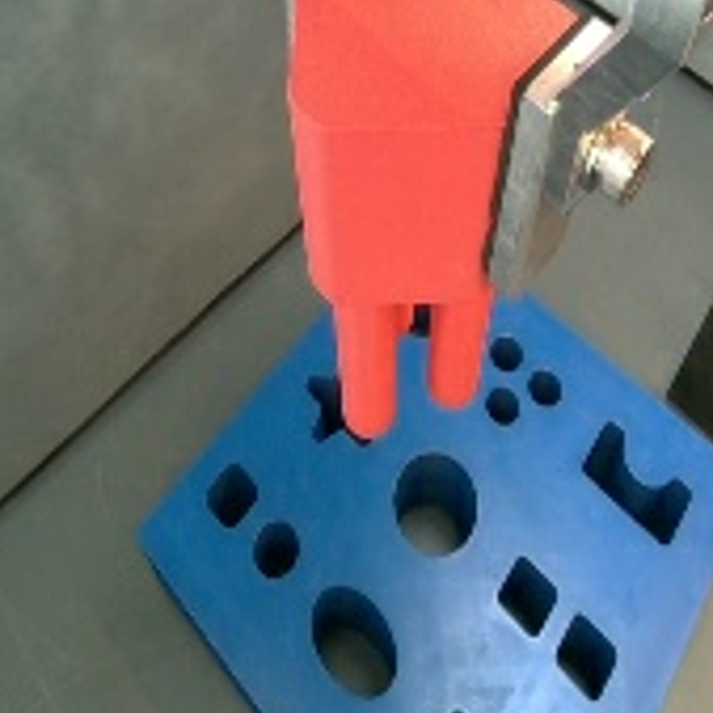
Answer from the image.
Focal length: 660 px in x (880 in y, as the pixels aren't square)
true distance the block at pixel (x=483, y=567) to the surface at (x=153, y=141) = 25.3 centimeters.
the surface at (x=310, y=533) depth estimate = 33.8 centimeters.
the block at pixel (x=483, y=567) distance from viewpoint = 33.0 centimeters.
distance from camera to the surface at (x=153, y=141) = 37.9 centimeters.
